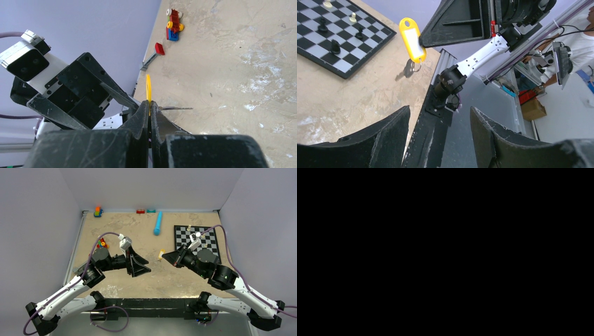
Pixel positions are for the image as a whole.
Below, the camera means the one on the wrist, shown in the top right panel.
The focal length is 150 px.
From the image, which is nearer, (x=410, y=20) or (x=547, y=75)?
(x=410, y=20)

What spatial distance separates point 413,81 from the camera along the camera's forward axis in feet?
1.891

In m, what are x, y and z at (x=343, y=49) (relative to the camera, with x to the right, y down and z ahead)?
(-0.321, -0.112, 0.460)

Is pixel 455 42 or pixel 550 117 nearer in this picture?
pixel 455 42

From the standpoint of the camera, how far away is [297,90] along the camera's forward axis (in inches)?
13.97

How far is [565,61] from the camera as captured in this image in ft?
2.117

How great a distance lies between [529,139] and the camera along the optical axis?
2.85 inches

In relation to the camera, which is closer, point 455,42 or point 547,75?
point 455,42

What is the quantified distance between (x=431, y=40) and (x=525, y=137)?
13.1cm

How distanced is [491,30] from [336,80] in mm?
437

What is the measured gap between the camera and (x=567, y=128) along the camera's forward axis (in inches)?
83.30

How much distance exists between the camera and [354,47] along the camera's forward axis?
48.6 centimetres

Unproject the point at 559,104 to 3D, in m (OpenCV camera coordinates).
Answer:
(1.777, 0.301, 2.376)

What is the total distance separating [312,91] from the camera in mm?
371

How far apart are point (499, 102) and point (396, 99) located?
22.33 inches

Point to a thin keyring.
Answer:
(418,66)

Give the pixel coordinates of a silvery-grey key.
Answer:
[408, 69]

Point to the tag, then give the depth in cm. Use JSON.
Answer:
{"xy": [411, 39], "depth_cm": 15.9}

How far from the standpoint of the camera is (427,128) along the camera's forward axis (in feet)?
1.614

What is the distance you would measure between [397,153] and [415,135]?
0.369 metres
